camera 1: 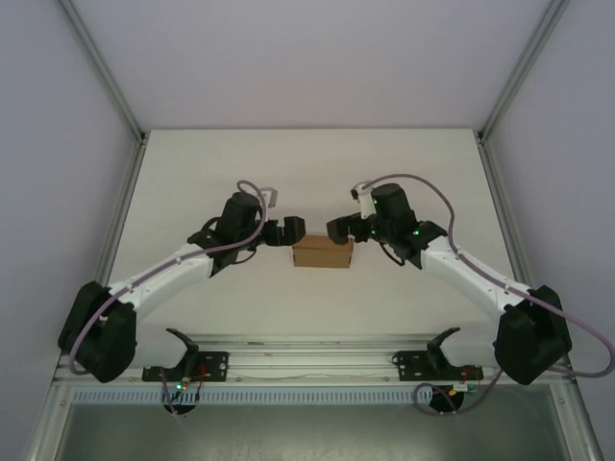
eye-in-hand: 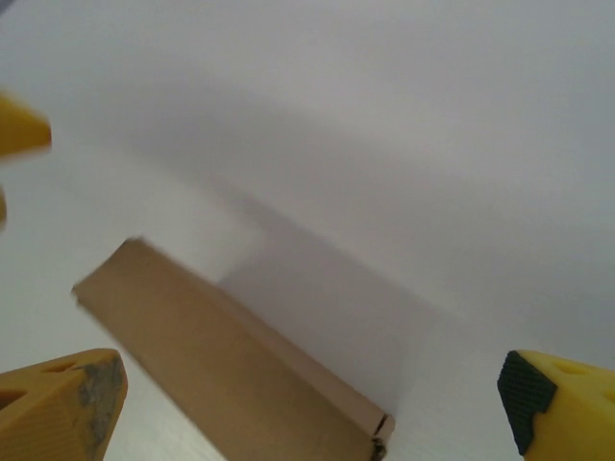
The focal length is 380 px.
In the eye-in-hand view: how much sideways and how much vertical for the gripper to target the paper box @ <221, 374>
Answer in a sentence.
The end effector points straight at the paper box @ <221, 374> after shifting 1.5in to the left and 1.9in down.
